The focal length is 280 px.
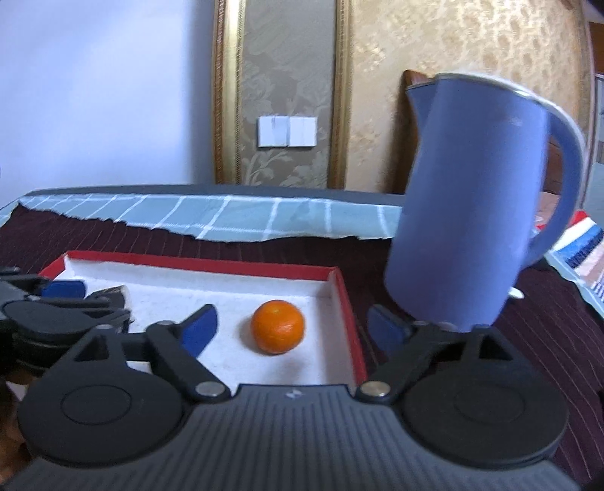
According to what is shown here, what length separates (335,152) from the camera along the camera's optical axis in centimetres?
84.2

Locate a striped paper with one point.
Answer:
(581, 256)

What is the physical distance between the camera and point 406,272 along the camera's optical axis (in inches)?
10.20

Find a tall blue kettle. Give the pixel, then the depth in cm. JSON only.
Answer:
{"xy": [467, 211], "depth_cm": 19.6}

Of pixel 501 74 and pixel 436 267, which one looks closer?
pixel 436 267

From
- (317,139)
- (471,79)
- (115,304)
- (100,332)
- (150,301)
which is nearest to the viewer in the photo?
(100,332)

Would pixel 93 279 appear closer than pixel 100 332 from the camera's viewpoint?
No

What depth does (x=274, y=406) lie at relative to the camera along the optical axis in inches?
2.04

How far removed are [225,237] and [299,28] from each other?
2.219 ft

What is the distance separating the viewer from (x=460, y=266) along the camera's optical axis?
21.1 centimetres

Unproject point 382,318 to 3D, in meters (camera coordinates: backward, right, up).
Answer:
(-0.109, 0.037, -0.033)

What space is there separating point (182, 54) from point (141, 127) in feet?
0.871

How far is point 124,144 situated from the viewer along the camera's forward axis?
0.762 m

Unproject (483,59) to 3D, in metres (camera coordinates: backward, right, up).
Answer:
(-0.847, 0.849, 0.804)

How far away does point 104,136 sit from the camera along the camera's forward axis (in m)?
0.730

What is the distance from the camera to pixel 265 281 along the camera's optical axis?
266 mm

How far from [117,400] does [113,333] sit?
3.8cm

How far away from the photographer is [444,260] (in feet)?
0.718

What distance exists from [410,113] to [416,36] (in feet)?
1.036
